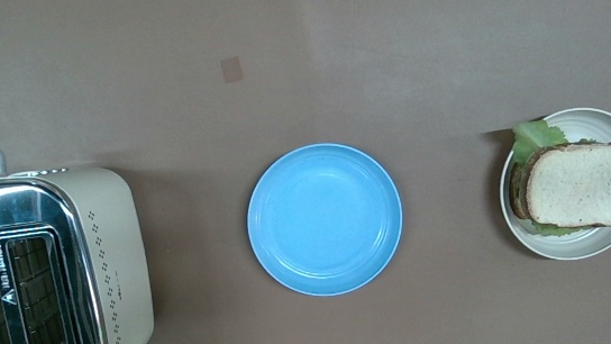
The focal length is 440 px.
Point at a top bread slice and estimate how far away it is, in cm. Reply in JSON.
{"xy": [573, 184], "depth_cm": 52.7}
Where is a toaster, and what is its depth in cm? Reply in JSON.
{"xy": [32, 256], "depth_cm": 40.6}
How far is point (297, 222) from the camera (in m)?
0.57
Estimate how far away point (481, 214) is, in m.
0.59
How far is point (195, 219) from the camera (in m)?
0.58
